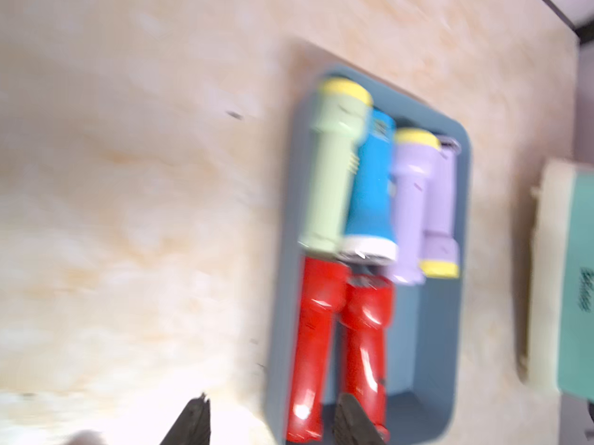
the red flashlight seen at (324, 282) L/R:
Right.
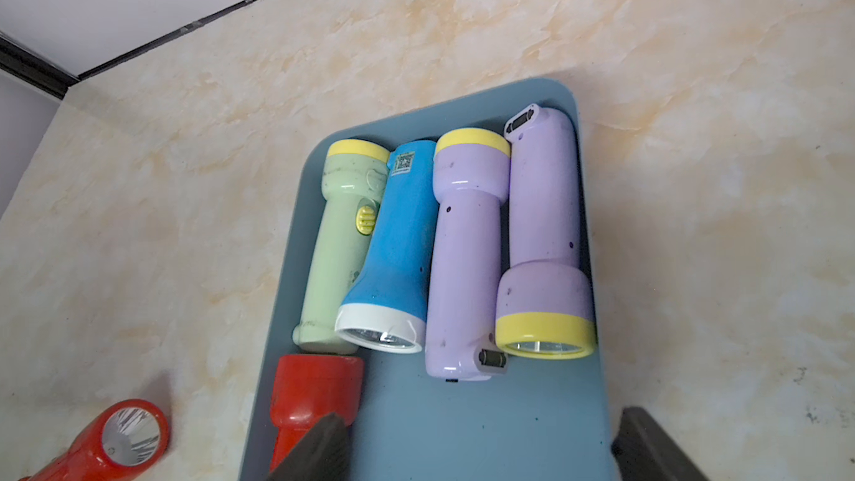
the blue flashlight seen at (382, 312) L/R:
Left.
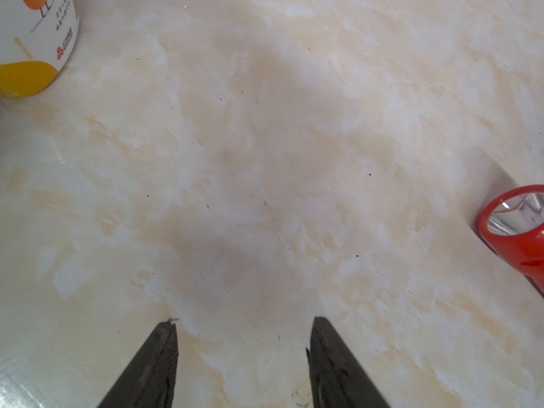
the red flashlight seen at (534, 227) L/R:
Right.
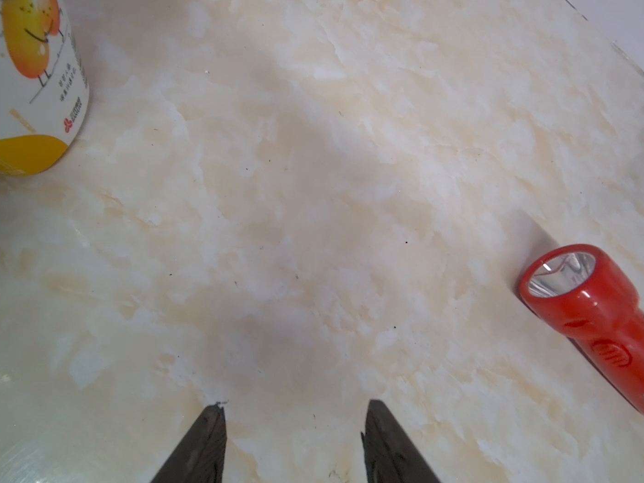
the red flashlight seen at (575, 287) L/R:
Right.
